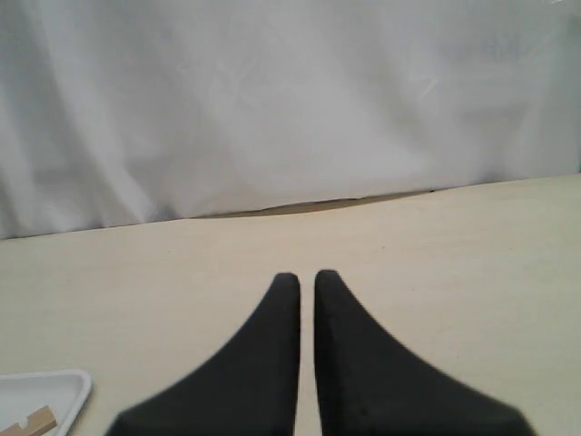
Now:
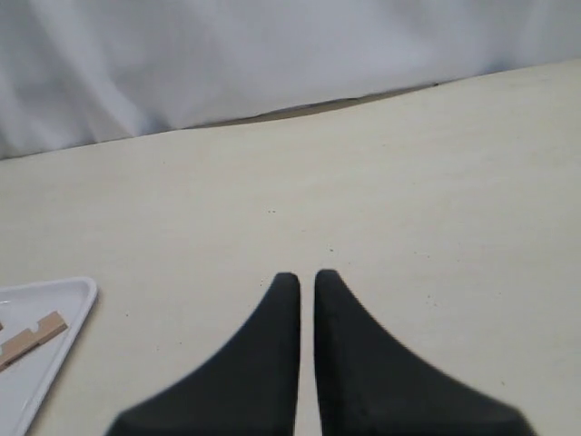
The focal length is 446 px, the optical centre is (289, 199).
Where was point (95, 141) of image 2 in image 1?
[103, 225]
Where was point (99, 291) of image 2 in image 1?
[93, 386]
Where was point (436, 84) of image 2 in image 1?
[432, 190]
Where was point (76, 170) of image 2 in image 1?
[81, 253]
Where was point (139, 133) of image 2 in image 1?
[147, 219]
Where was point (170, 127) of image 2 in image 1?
[178, 216]
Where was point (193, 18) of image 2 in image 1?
[210, 120]
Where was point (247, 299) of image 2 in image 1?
hidden
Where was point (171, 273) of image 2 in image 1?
[167, 371]
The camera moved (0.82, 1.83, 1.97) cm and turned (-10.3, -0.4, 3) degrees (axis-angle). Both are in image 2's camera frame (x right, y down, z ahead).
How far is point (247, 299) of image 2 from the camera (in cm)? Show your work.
Same point in image 1: hidden, so can't triangulate
Estimated depth ≈ 38.5 cm
